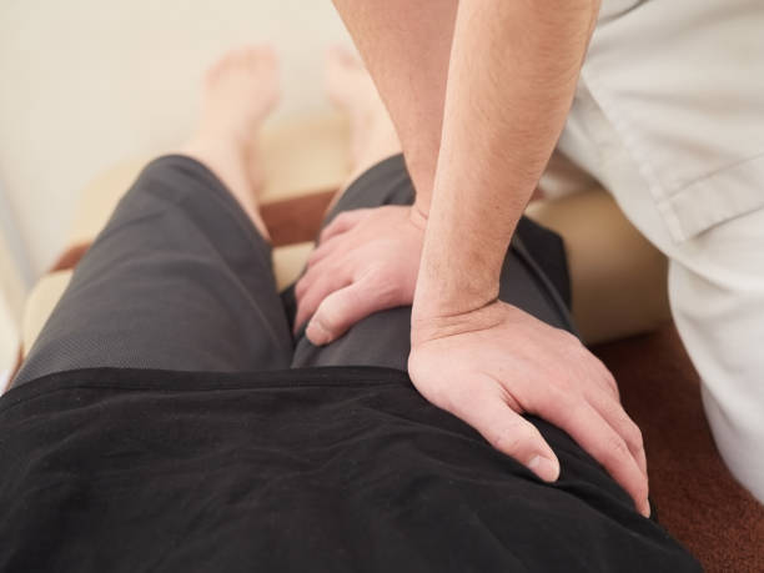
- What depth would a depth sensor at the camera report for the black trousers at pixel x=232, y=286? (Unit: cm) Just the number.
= 101.3
